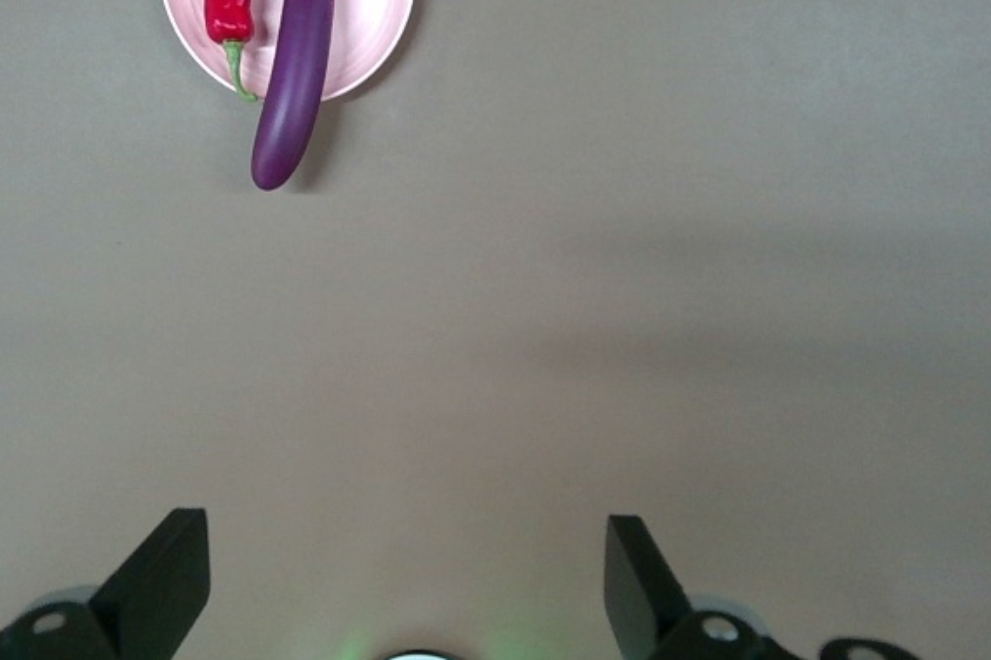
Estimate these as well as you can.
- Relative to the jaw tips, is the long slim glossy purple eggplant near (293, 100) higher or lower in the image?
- higher
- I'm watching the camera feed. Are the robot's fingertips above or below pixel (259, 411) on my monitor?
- below
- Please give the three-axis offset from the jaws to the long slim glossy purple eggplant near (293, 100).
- 105 millimeters to the left, 177 millimeters up, 343 millimeters forward
